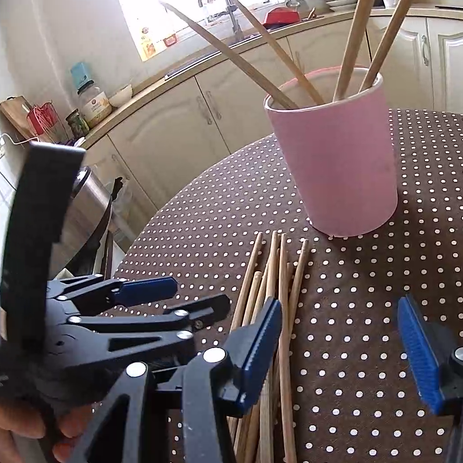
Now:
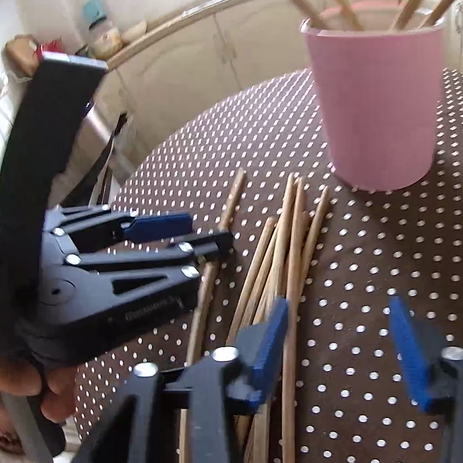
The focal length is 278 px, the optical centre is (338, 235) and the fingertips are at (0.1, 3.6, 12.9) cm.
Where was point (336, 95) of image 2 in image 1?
[301, 160]
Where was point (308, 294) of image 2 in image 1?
[297, 332]
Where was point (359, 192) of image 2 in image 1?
[335, 239]
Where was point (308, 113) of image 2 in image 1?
[286, 173]
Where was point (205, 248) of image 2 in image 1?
[201, 312]
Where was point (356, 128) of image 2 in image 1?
[322, 185]
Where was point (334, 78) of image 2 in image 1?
[297, 146]
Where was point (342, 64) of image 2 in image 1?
[302, 134]
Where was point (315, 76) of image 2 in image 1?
[282, 146]
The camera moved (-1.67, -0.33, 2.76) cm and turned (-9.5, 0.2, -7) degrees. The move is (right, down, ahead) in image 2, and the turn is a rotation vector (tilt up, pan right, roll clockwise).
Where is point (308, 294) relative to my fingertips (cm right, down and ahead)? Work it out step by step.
Match in image 1: (297, 332)
Lens distortion: too large to triangulate
Depth by eye ~ 16.3 cm
Right of the camera = (x - centre x) * depth / focal length = (308 - 338) * 16.3 / 278 = -1.8 cm
Down from the camera = (y - centre y) * depth / focal length = (294 - 235) * 16.3 / 278 = 3.5 cm
Offset = (right, down, depth) - fingertips = (-1.8, 3.5, 16.3) - (0.1, 3.6, 12.9) = (-1.9, -0.1, 3.4) cm
Between the fingers? no
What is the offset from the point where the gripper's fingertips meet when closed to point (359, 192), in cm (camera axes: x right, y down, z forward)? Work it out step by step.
Match in image 1: (335, 239)
Lens distortion: small
Without the rotation = (335, 239) rotated by (9.5, -0.2, 7) degrees = (336, 192)
Disparity in x = 336 - 359 = -23 px
Pixels from centre = 336 - 338 = -2 px
Depth = (focal length * move right - pixels from centre * move ahead) / disparity = (278 * (-1.67) - (-2) * 2.76) / (-23) = (-464.26 - (-5.52)) / (-23) = -458.74 / (-23) = 19.9 cm
Right of the camera = (x - centre x) * depth / focal length = (359 - 338) * 19.9 / 278 = 1.5 cm
Down from the camera = (y - centre y) * depth / focal length = (192 - 235) * 19.9 / 278 = -3.1 cm
Offset = (right, down, depth) - fingertips = (1.5, -3.1, 19.9) - (0.1, 3.6, 12.9) = (1.4, -6.7, 7.0) cm
Between the fingers? no
